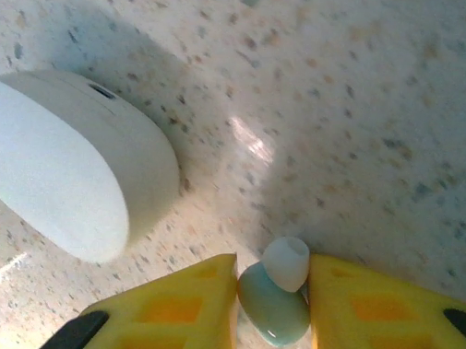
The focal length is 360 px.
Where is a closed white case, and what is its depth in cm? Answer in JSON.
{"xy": [64, 163], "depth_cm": 8.3}
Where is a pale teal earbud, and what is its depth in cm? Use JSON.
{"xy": [276, 310], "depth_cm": 8.5}
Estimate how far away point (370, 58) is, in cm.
7.1
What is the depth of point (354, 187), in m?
0.081
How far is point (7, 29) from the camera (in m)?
0.114
